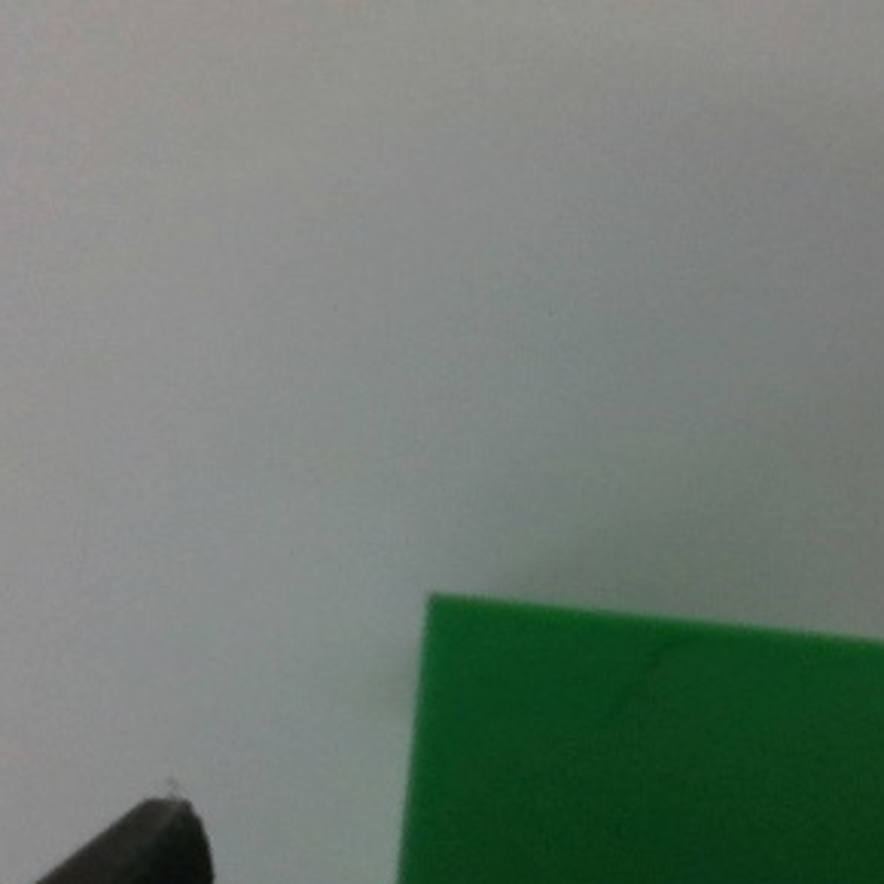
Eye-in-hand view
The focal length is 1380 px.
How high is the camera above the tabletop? 15.5 cm.
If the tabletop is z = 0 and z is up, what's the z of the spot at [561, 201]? 0.0 cm.
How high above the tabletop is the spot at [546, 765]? 3.7 cm.
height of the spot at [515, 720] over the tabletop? 3.6 cm.
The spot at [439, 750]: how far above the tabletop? 3.5 cm.
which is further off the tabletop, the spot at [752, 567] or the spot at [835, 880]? The spot at [835, 880].
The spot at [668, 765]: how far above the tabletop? 3.7 cm.
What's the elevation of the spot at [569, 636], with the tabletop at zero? 3.5 cm.
